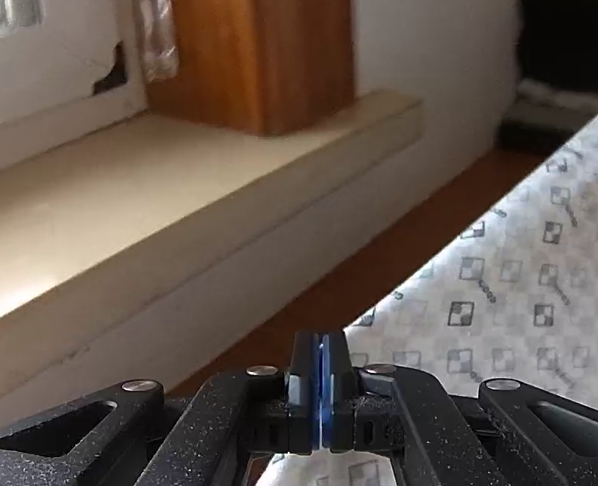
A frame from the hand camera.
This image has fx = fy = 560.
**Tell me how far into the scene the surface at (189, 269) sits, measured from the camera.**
227 mm.

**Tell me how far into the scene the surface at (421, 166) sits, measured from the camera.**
448 mm.

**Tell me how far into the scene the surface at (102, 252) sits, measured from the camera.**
198 mm.

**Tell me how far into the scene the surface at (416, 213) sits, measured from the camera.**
448 mm.

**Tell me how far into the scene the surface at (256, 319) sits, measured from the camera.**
331 mm.

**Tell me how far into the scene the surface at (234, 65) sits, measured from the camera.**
281 mm.

